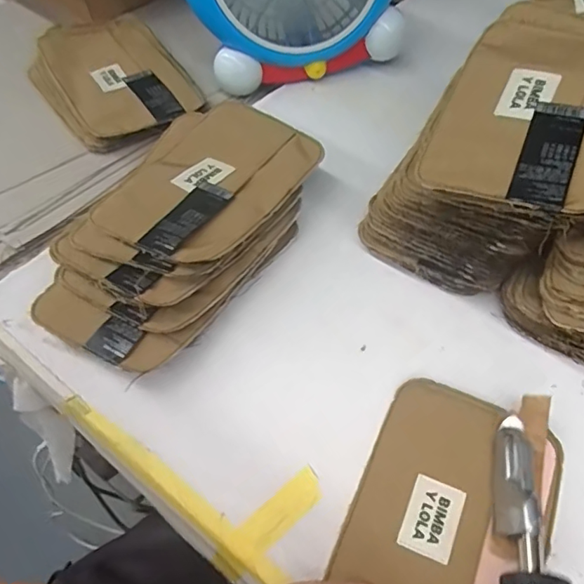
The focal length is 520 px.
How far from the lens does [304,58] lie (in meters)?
0.63

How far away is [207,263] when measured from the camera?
1.361ft

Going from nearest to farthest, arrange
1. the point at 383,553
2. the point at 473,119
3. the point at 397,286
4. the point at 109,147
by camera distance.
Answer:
1. the point at 383,553
2. the point at 473,119
3. the point at 397,286
4. the point at 109,147

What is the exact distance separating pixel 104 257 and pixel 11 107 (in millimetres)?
366

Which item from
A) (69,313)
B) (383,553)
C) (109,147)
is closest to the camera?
(383,553)

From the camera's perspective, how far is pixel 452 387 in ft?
1.30

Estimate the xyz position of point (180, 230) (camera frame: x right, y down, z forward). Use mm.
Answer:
(-89, -49, 430)

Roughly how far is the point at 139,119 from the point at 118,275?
0.24 metres

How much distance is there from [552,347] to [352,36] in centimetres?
42.3

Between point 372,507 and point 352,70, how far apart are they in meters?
0.52

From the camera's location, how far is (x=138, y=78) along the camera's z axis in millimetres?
621

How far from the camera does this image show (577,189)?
324 mm

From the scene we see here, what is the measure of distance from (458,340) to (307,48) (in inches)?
15.62

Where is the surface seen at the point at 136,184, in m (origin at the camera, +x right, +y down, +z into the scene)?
(-0.137, -0.094, 0.477)

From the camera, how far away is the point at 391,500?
1.137ft

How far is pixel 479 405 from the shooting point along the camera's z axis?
0.39 m

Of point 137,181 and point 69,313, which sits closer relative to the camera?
point 69,313

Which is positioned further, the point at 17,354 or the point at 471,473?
the point at 17,354

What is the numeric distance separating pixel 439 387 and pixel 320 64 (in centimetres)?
42.3

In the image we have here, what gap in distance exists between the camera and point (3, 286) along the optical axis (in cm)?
46.3

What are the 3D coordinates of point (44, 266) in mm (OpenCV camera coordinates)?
(-218, -22, 477)

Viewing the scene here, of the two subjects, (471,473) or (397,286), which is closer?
(471,473)

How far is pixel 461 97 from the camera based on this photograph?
15.11 inches
